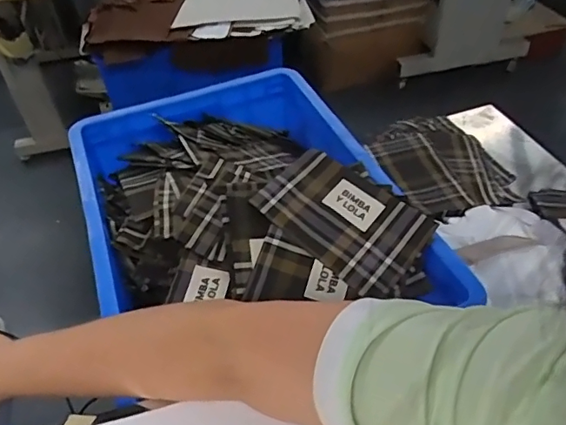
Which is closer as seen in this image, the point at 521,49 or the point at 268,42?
the point at 268,42

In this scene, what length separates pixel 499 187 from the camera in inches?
34.34

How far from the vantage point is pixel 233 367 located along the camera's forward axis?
0.334 meters

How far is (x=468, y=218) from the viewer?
2.522ft

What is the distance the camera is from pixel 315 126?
74.2 centimetres

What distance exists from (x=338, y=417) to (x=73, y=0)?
7.315 ft

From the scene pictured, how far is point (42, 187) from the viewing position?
192.7 cm

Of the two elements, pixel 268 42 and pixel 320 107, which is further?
pixel 268 42

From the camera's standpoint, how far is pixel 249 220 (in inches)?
21.72

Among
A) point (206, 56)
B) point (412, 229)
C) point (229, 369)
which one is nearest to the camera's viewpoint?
point (229, 369)

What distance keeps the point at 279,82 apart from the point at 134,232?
1.106ft

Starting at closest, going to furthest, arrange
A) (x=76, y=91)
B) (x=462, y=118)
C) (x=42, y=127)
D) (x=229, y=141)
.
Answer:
1. (x=229, y=141)
2. (x=462, y=118)
3. (x=42, y=127)
4. (x=76, y=91)

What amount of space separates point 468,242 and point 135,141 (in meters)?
0.513

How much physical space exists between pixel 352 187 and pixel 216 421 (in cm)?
31.4

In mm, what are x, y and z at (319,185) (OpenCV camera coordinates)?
(42, -31, 585)

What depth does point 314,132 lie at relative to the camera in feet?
2.457

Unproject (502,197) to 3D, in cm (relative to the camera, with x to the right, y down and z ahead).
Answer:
(36.6, -2.5, 84.9)

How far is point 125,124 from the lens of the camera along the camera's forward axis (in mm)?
756

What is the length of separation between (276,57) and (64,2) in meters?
1.232

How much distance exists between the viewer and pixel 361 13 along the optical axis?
1.890m

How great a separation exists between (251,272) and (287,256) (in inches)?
1.64

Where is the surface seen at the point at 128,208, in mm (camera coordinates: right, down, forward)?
(-195, -5, 644)
